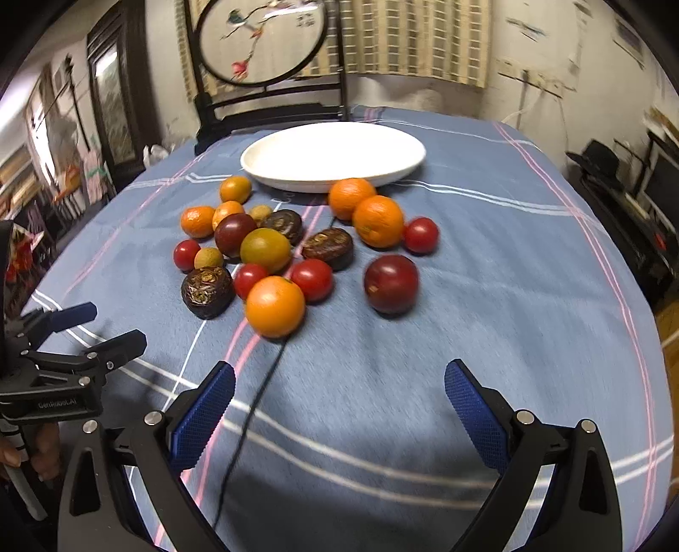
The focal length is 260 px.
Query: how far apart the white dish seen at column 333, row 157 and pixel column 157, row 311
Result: Roughly 0.310 m
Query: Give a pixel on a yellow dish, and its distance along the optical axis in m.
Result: I don't see any yellow dish in this image.
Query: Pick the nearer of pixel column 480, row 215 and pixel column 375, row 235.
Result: Pixel column 375, row 235
